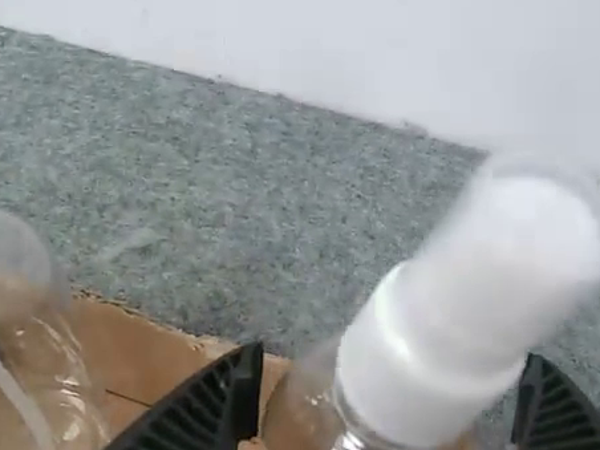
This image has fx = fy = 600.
From the camera, how far is point (234, 67)? Report lengths in cm. Roughly is fine. Leave out the unit. Answer: 32
For my depth test, please say which of point (347, 104) and point (100, 359) is the farther object. Answer: point (347, 104)
Depth estimate for point (171, 106), please. Report lengths in cm. Roughly is fine. Leave out the unit. Answer: 31
From this vantage point, how far off is point (381, 183)? Report lengths in cm. Roughly is fine. Leave out the unit. Answer: 29
Distance between point (100, 359) and point (197, 360) please
Report lengths in cm. Roughly is fine. Leave out the unit. Answer: 4
If you measured straight from point (381, 183) to point (234, 67) with a ruler, what would you get? Report lengths in cm. Roughly is fine. Leave out the unit. Answer: 10
the depth at point (197, 360)? Report lengths in cm. Roughly is fine. Leave out the unit. Answer: 17
Is the gap between the camera and point (32, 80) smaller than 40cm? Yes or no? Answer: yes
